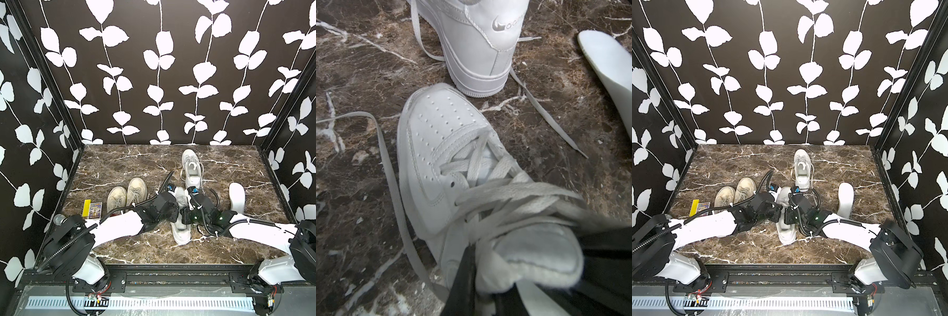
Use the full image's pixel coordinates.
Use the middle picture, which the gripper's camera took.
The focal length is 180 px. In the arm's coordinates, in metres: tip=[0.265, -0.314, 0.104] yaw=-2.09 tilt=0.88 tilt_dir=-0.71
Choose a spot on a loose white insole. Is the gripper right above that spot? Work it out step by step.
Loose white insole: at (628, 104)
Where the gripper would land: (459, 243)
Gap right in the picture ≈ 0.227 m
Gap up in the picture ≈ 0.163 m
Picture right, in the arm's axes = (cos(yaw), sin(yaw)) = (cos(-2.09), sin(-2.09)) = (-0.496, -0.868)
Picture up, in the arm's axes = (-sin(yaw), cos(yaw)) = (0.868, -0.496)
Move = gap right × picture right + gap up × picture up = 0.227 × (-0.496, -0.868) + 0.163 × (0.868, -0.496) = (0.029, -0.278) m
Target = tip + move = (0.265, -0.314) + (0.029, -0.278) = (0.294, -0.592) m
Length of the move = √(0.029² + (-0.278)²) = 0.280 m
Lined up (within 0.02 m)? 0.280 ≥ 0.02, so no
